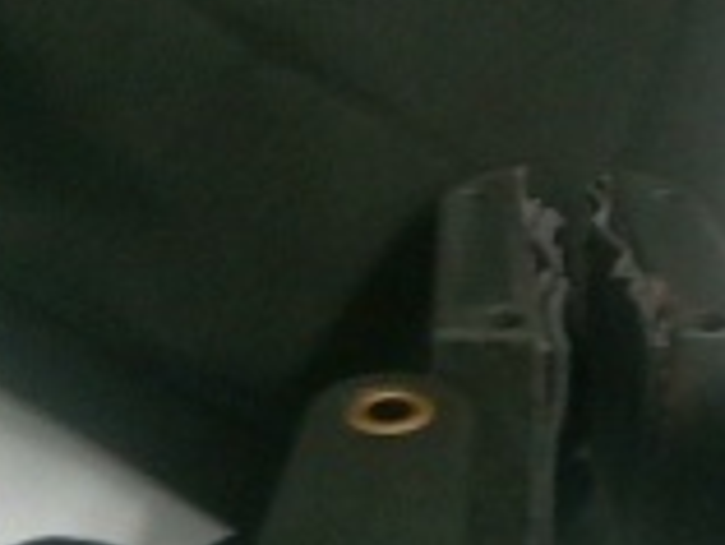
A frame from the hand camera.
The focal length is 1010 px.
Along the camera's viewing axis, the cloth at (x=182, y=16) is 0.125 m out.
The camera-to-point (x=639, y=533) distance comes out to 0.077 m.
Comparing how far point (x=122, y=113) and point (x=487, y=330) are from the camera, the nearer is point (x=487, y=330).
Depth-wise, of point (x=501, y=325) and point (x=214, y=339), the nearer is point (x=501, y=325).
